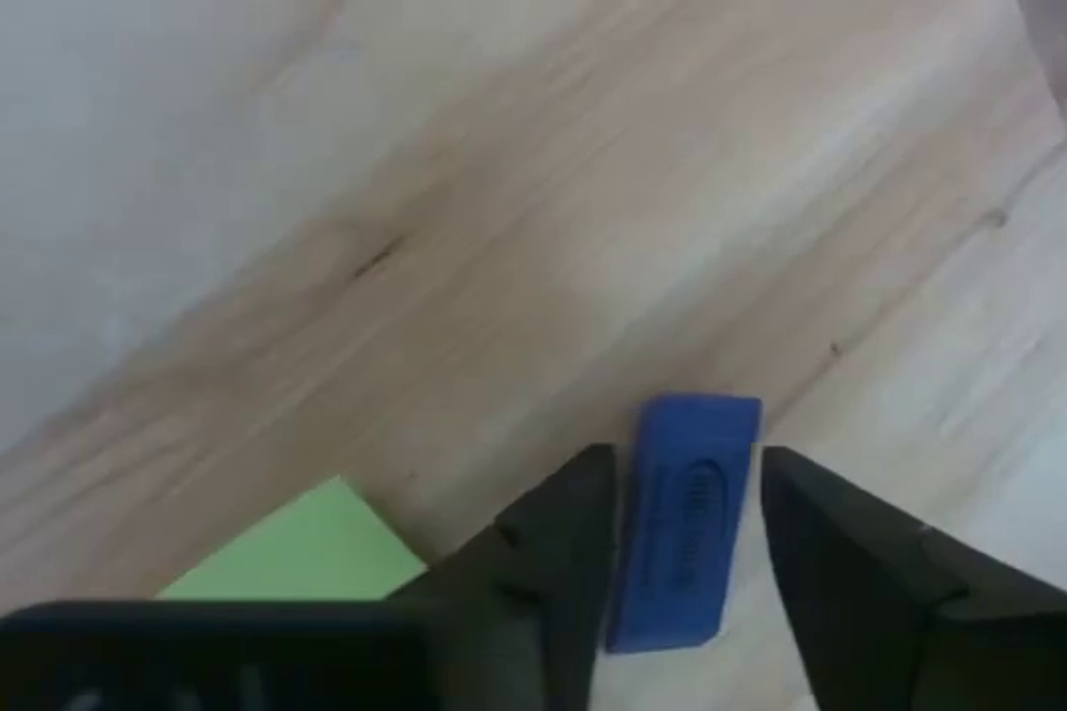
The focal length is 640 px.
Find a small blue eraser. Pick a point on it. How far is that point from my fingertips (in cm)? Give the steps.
Where the fingertips would meet: at (691, 470), depth ≈ 10.9 cm
Small blue eraser: at (682, 492), depth ≈ 10.1 cm
Forward = object depth − fingertip depth = 10.1 − 10.9 = -0.8 cm
Right of the fingertips ≈ -0.2 cm
Down from the fingertips ≈ 0.2 cm
Total distance = √(forward² + right² + down²) = √((-0.8)² + (-0.2)² + 0.2²) = 0.8 cm
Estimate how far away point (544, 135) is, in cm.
9.1
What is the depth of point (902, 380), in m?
0.121
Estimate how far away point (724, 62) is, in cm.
9.7
